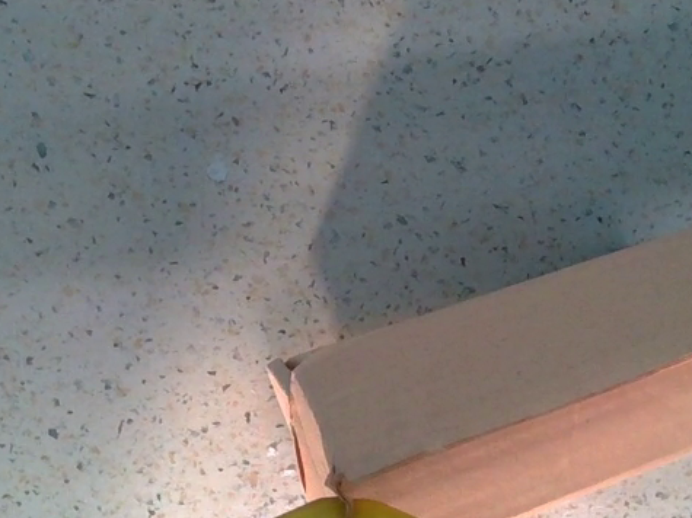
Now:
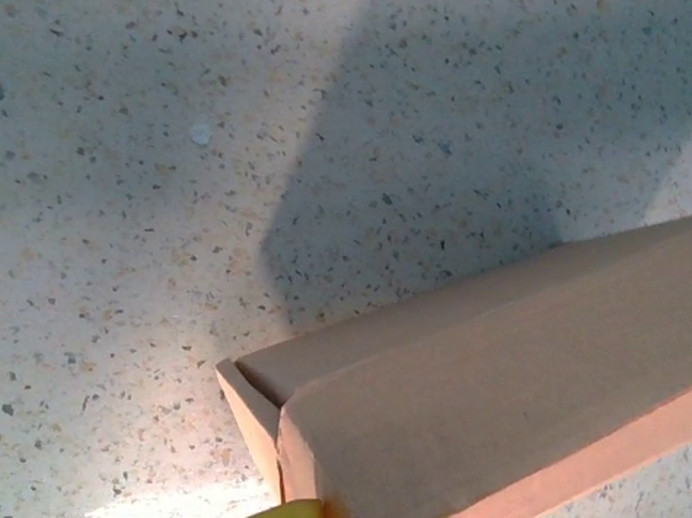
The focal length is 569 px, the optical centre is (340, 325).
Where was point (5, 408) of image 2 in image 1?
[50, 432]
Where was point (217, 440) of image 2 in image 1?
[244, 462]
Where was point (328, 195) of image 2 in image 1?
[342, 220]
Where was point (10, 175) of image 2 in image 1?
[53, 221]
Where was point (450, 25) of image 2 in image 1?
[456, 46]
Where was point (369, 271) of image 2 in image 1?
[387, 291]
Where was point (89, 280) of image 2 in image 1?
[121, 311]
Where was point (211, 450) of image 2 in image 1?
[239, 472]
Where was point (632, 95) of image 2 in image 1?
[663, 93]
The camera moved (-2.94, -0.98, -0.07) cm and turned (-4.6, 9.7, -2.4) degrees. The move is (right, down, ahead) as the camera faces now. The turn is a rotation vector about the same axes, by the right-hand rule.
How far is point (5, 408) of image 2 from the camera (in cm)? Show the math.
Same point in image 1: (50, 432)
Lens distortion: small
Corrected for the turn = (50, 432) rotated by (4.6, -9.7, 2.4) degrees = (-84, 379)
Disparity in x = -84 - 5 = -89 px
Pixels from centre = -84 - 340 = -424 px
Depth = (focal length * move right - pixels from centre * move ahead) / disparity = (569 * (-2.94) - (-424) * (-0.07)) / (-89) = (-1672.86 - 29.68) / (-89) = -1702.54 / (-89) = 19.1 cm
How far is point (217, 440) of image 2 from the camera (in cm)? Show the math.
Same point in image 1: (244, 462)
Lens distortion: small
Corrected for the turn = (244, 462) rotated by (4.6, -9.7, 2.4) degrees = (138, 413)
Disparity in x = 138 - 217 = -79 px
Pixels from centre = 138 - 340 = -202 px
Depth = (focal length * move right - pixels from centre * move ahead) / disparity = (569 * (-2.94) - (-202) * (-0.07)) / (-79) = (-1672.86 - 14.14) / (-79) = -1687 / (-79) = 21.4 cm
